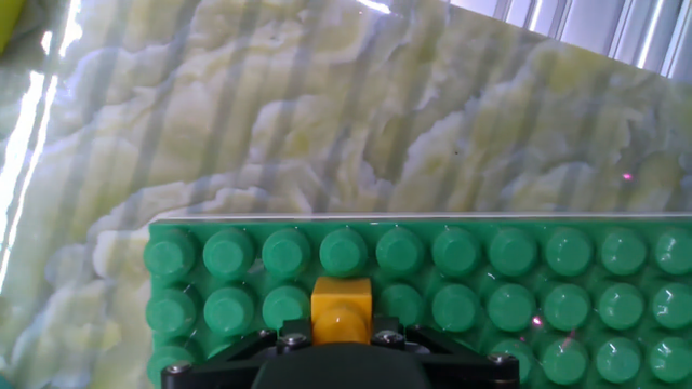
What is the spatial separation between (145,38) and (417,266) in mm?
227

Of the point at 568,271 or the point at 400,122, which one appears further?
the point at 400,122

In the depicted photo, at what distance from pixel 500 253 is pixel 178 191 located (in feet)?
0.683

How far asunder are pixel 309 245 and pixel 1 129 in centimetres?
22.3

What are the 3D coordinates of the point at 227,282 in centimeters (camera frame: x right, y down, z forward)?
(-6.9, 5.3, 27.7)

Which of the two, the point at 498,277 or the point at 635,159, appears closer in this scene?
the point at 498,277

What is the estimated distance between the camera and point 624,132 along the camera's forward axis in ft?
1.102

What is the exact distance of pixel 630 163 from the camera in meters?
0.337

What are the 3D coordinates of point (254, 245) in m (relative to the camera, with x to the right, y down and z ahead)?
(-0.053, 0.031, 0.274)

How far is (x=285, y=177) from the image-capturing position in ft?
1.079

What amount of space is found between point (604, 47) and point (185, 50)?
28.2 cm

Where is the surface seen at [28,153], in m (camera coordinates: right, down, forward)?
(-0.211, -0.024, 0.322)

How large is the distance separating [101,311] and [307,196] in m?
0.159

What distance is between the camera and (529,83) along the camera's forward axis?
331 mm

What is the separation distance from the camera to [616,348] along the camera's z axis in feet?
0.921

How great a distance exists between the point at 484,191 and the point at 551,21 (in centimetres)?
12.3

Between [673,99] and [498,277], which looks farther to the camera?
[673,99]

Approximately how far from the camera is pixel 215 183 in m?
0.328

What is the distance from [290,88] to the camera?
325 mm

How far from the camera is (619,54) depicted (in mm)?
334

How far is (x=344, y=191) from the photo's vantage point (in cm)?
33.1
